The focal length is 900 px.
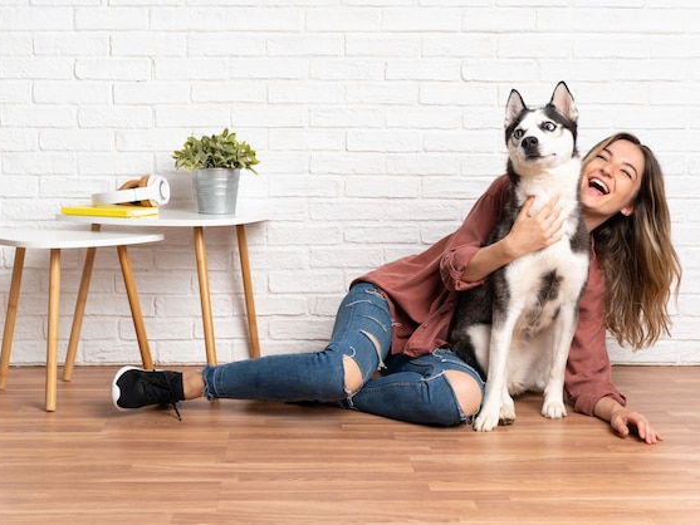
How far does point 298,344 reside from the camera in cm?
305

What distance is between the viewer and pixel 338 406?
2.48 metres

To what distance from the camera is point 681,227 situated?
9.93ft

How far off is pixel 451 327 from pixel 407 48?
3.25ft

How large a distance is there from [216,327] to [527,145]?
1.34 metres

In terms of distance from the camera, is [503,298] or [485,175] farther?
[485,175]

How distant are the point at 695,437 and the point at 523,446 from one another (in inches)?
18.2

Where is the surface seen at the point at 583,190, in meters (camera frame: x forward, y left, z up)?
(2.42, -0.63, 0.19)

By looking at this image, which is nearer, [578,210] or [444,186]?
[578,210]

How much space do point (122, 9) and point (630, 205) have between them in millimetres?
1698

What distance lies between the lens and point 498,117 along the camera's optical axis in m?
2.96

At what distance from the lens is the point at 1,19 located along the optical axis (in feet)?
9.47

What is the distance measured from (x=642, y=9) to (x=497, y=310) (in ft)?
4.24

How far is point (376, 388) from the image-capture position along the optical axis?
92.8 inches

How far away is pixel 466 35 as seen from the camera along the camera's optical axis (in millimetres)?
2934

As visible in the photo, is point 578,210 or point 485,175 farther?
point 485,175

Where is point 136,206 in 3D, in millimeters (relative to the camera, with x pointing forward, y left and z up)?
(2690, 642, 168)

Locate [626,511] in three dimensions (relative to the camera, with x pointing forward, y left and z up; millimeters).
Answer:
(1731, -531, -479)

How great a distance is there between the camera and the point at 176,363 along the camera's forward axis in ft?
9.97

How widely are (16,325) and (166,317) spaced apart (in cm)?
50

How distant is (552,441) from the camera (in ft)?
7.14
